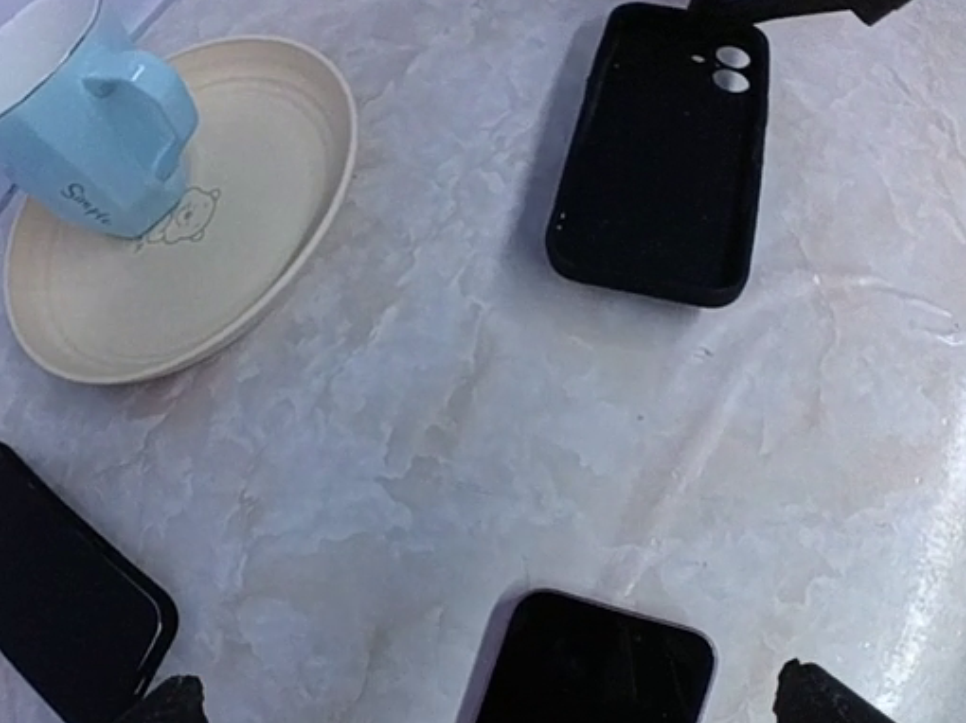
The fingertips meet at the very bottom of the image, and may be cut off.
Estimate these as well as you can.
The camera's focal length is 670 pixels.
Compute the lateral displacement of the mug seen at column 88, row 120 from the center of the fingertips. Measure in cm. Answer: Left by 15.6 centimeters.
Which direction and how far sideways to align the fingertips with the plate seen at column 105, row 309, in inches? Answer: Left by 7.2 inches.
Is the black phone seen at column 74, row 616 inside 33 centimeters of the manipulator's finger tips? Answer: Yes.
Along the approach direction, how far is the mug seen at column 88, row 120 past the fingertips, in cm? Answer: Around 18.0 centimeters.
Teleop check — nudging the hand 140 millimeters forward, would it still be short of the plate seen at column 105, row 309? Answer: Yes.
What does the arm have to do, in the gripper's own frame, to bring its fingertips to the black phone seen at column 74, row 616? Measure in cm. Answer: Left by 16.8 centimeters, down by 9.8 centimeters, forward by 10.2 centimeters.
